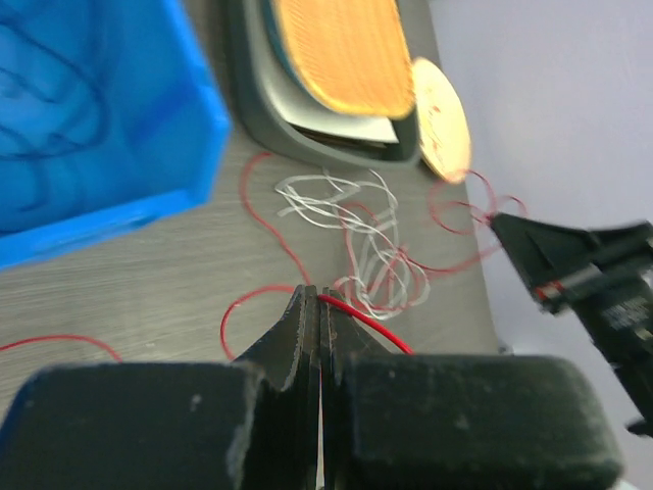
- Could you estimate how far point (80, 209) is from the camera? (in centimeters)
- 27.2 cm
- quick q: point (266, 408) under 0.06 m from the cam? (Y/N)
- Y
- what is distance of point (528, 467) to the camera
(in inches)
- 1.1 in
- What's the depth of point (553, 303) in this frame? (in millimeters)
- 320 mm
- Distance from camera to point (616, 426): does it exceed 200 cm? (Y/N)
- N
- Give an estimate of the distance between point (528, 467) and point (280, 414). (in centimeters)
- 2.8 cm
